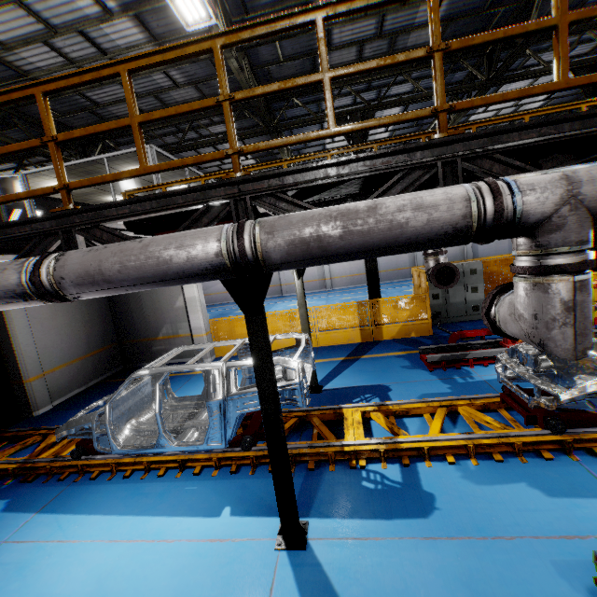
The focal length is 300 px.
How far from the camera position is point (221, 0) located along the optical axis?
6461 millimetres

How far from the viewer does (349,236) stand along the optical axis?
240 cm

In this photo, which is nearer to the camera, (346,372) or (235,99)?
(235,99)

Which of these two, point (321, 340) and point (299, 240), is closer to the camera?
point (299, 240)

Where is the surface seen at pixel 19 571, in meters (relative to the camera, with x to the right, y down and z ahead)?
(-3.48, 3.39, 3.71)

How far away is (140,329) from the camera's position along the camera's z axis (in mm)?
11547

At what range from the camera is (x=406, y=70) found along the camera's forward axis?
400 inches

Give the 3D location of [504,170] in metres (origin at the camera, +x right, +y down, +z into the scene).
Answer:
(1.87, -1.16, 2.71)

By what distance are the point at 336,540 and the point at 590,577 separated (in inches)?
94.8

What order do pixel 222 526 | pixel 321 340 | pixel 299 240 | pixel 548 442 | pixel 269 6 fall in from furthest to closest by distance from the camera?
pixel 321 340, pixel 269 6, pixel 548 442, pixel 222 526, pixel 299 240

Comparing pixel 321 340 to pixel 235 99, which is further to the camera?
pixel 321 340

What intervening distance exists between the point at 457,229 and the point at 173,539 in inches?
191

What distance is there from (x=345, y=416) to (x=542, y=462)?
2.94 m

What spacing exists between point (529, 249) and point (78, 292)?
13.0 ft

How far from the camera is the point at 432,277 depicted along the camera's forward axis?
21.4 feet

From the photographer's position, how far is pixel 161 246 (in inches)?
104

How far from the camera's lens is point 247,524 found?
153 inches

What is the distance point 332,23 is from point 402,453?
10.1 metres

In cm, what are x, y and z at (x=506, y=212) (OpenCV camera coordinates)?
(157, -65, 225)

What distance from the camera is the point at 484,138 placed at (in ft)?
8.82

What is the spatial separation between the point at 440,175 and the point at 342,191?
76.4 inches

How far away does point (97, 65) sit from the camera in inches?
118

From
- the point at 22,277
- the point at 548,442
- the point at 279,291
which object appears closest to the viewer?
the point at 22,277
